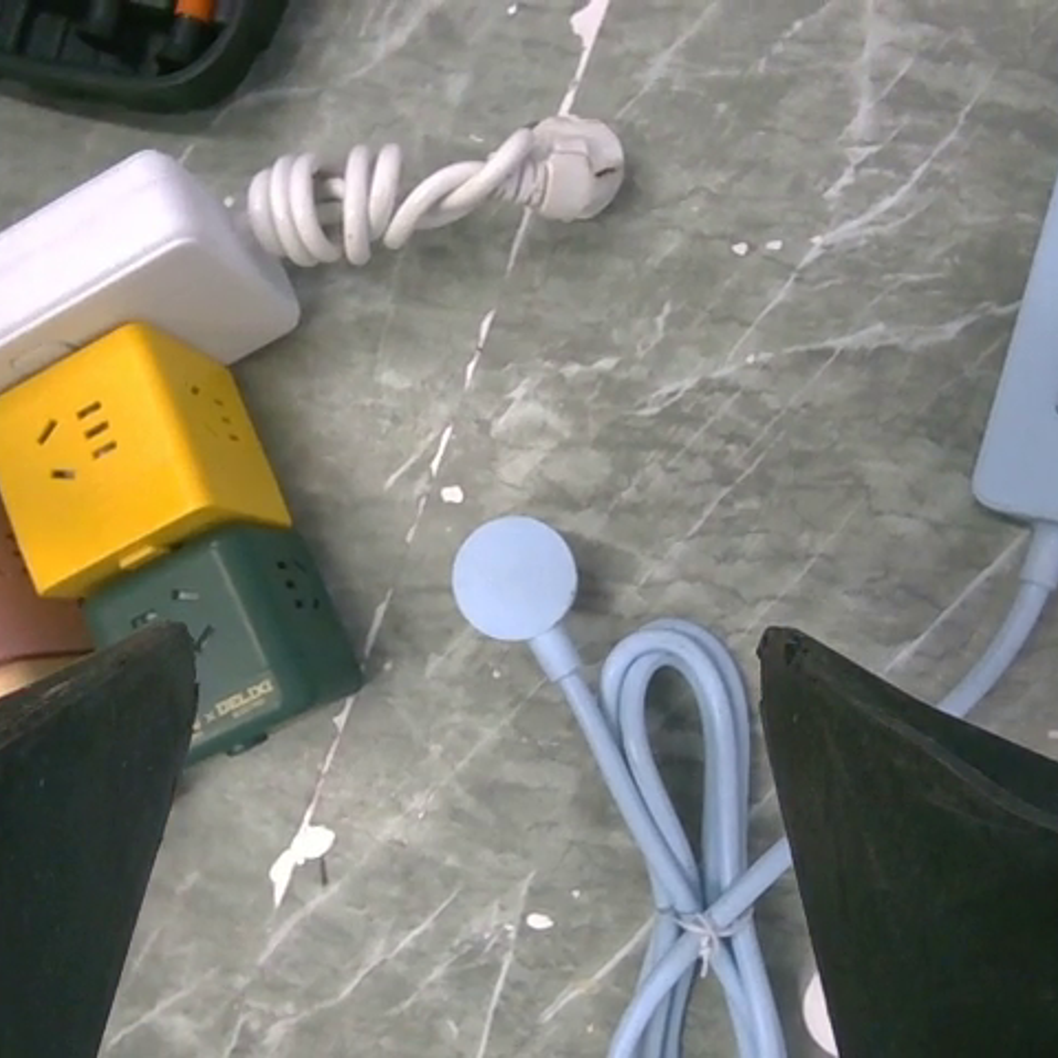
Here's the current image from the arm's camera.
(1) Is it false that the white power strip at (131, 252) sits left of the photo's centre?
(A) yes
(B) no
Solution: B
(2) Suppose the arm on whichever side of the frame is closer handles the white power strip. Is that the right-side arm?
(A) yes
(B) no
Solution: B
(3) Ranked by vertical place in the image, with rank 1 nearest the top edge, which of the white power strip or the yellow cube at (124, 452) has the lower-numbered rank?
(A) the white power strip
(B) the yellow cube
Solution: A
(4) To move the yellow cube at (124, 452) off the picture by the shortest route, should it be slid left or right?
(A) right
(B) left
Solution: B
